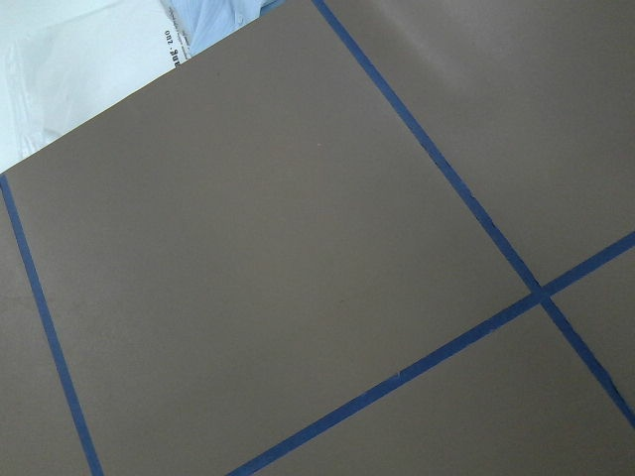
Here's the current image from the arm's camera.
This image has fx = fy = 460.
- depth order the surface at (x=487, y=406) vs the surface at (x=205, y=184) - farther: The surface at (x=205, y=184)
- depth of the surface at (x=100, y=355): 43.6 centimetres
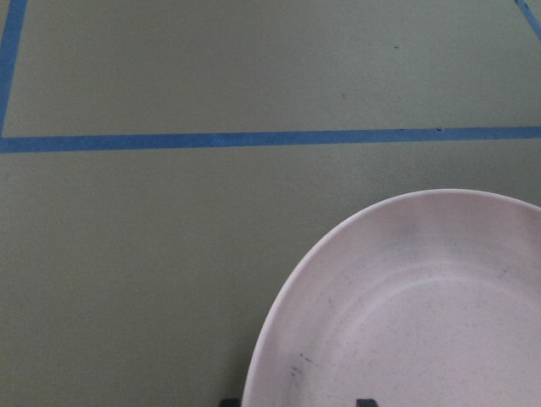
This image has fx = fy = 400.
- depth order the surface at (x=468, y=289) vs the surface at (x=255, y=148) - farther: The surface at (x=255, y=148)
- depth of the surface at (x=411, y=152): 25.4 centimetres
